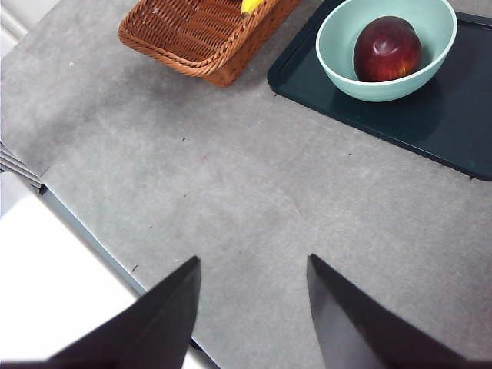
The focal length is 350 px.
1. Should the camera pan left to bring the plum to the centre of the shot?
No
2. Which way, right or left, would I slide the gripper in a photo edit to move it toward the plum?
Right
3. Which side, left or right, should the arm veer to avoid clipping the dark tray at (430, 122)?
Left
